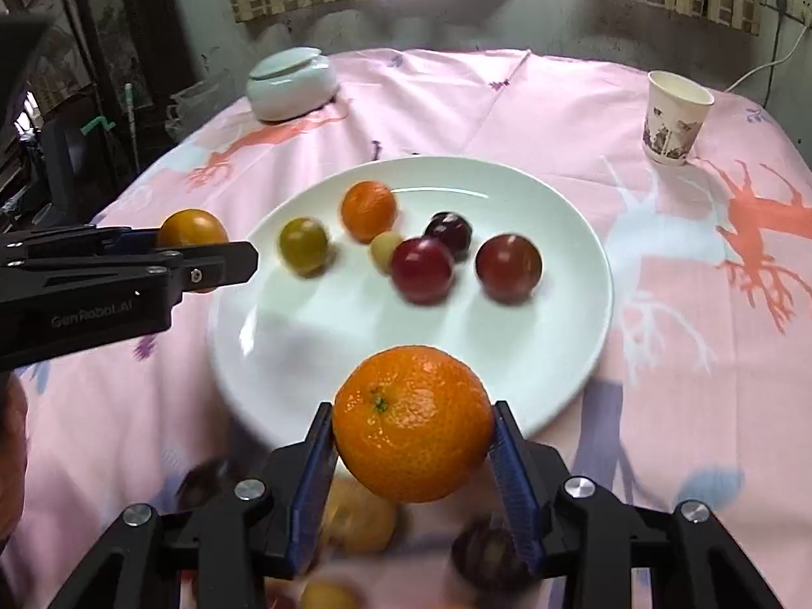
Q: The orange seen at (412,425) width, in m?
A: I'd say 0.044 meters.
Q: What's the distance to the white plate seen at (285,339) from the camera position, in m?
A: The white plate seen at (285,339) sits about 0.256 meters away.
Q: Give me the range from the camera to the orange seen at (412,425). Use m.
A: That's 0.098 meters.
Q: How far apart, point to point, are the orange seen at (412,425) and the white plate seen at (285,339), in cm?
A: Estimated: 18.0 centimeters.
